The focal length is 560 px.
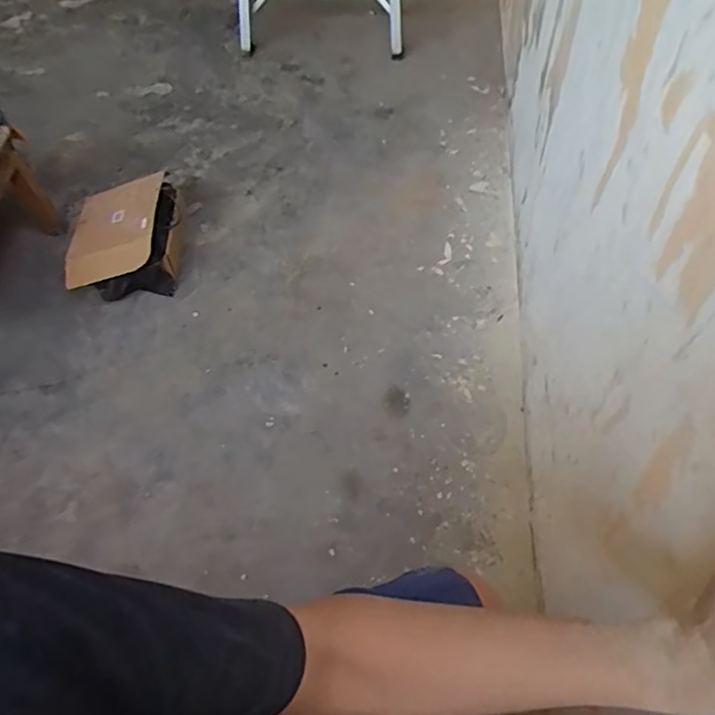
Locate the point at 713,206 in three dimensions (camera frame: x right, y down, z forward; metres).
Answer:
(0.310, -0.131, 0.489)

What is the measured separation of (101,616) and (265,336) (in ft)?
3.747

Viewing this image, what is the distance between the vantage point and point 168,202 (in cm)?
152.4

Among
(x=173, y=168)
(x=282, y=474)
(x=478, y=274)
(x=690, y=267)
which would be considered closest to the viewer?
(x=690, y=267)

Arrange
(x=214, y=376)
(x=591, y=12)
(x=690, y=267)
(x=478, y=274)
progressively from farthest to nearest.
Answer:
(x=478, y=274), (x=214, y=376), (x=591, y=12), (x=690, y=267)

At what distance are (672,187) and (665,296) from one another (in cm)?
11.0

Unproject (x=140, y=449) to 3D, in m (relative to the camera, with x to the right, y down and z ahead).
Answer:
(-0.471, 0.200, 1.221)

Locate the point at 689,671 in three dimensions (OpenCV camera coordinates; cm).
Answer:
(20.6, 19.5, 35.0)

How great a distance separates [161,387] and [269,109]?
1293mm

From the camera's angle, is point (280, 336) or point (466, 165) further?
point (466, 165)

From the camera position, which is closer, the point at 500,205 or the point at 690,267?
the point at 690,267

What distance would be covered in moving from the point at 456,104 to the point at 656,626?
189.0cm

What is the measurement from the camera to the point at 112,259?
1418 millimetres

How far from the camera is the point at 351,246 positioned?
156.7 cm

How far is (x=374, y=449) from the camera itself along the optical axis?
1.200 meters

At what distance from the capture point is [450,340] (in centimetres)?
135.6

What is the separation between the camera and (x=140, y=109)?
6.763 ft

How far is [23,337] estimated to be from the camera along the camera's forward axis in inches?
56.38

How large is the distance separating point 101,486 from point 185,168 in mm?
1118

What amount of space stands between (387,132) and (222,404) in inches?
44.65

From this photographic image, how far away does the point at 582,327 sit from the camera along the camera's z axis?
863mm

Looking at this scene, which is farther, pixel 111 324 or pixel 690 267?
pixel 111 324

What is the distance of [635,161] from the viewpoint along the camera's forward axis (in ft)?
2.223
